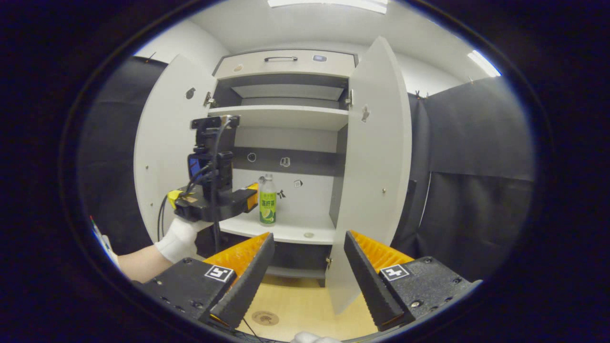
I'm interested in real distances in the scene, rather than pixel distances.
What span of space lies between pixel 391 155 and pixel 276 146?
54.7cm

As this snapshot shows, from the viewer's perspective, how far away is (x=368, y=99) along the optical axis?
0.274 metres

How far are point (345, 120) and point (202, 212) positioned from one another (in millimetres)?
496

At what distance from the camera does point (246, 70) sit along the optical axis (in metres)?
0.378

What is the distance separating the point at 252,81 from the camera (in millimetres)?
450

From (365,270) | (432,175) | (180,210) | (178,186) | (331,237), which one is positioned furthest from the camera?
(432,175)

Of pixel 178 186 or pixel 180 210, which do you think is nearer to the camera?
pixel 180 210

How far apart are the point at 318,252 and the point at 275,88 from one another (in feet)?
2.902

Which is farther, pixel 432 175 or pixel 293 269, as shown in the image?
pixel 432 175

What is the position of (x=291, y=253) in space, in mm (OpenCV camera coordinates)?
(-68, 434, 654)

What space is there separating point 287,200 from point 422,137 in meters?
1.042

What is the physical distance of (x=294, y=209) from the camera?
0.704m

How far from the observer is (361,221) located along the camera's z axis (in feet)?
0.922

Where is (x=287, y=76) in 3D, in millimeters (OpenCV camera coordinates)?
(-63, -389, 421)

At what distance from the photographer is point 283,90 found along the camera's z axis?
1.855 ft

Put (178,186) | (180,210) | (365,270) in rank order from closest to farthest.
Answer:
(365,270) < (180,210) < (178,186)

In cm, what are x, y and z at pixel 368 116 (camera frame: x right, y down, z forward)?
(13.3, -14.1, 28.1)

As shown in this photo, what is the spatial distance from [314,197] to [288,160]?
0.227 metres

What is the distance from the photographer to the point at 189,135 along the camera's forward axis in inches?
13.40

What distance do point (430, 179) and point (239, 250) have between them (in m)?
1.217

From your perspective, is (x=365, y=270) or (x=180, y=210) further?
(x=180, y=210)

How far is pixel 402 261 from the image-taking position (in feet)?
0.242

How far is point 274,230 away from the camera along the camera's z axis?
1.643ft
